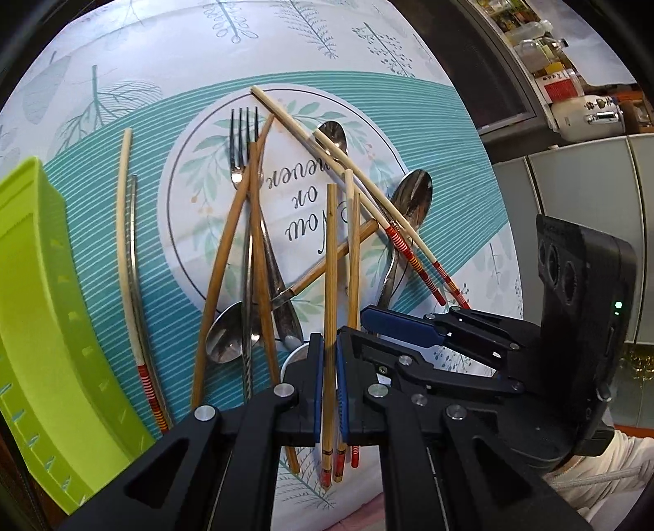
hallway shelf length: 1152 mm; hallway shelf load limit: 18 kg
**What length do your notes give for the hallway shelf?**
The hallway shelf is listed as 1152 mm long.

**Give me the depth of the spot at pixel (138, 248).**
11.6cm

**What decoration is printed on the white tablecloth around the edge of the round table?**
It has sketched leaves and plant sprigs printed on it.

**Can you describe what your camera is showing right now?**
I'm looking down past my black gripper at a round table where chopsticks, spoons and other utensils lie scattered over a teal and white mat, with a bright green container at the left and kitchen cabinets in the background.

